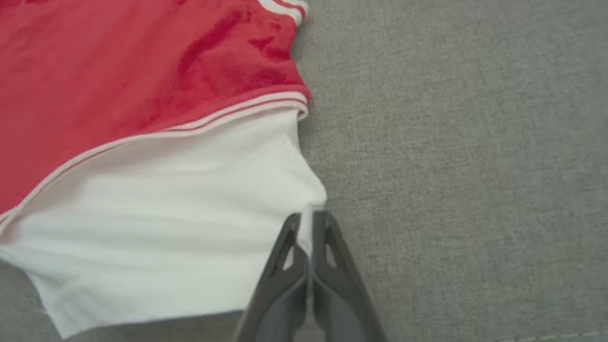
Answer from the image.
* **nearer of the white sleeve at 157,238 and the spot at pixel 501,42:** the white sleeve at 157,238
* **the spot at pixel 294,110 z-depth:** 161 millimeters
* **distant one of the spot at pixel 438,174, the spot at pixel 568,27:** the spot at pixel 568,27
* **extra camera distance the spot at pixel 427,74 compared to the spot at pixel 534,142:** 27 millimeters
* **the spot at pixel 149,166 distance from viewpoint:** 164 millimeters
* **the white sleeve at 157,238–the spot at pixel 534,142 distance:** 154 millimeters
